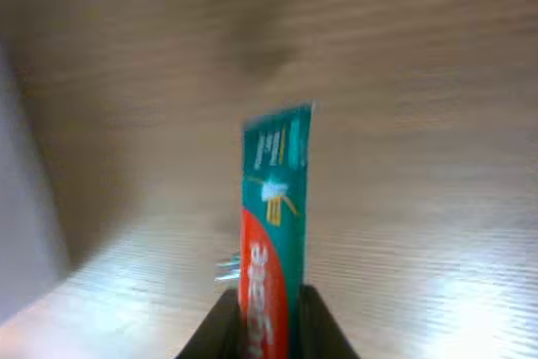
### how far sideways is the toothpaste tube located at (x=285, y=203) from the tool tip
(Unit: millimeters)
Right by 6 millimeters.

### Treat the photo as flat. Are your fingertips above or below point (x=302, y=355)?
Above.

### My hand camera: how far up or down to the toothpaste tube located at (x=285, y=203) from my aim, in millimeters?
Up by 37 millimeters.

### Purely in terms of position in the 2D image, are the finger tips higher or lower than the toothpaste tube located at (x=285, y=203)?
Lower.

